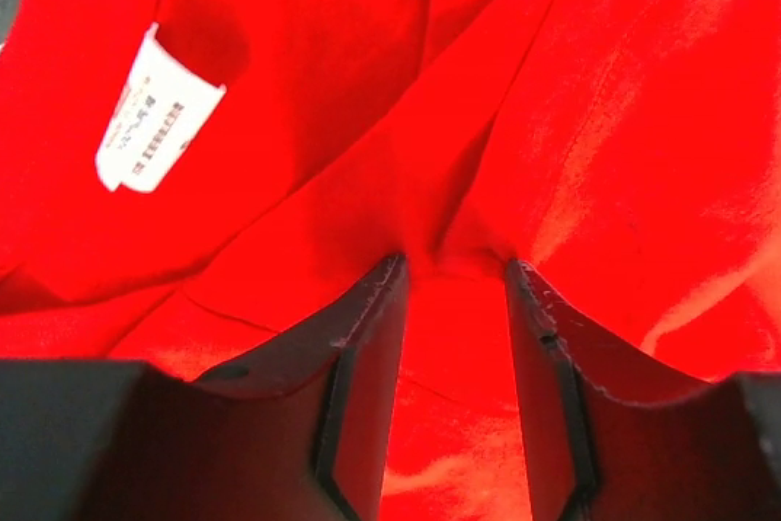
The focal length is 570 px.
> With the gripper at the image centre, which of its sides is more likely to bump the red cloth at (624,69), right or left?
right
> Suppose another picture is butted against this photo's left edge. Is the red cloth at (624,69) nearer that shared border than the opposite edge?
no
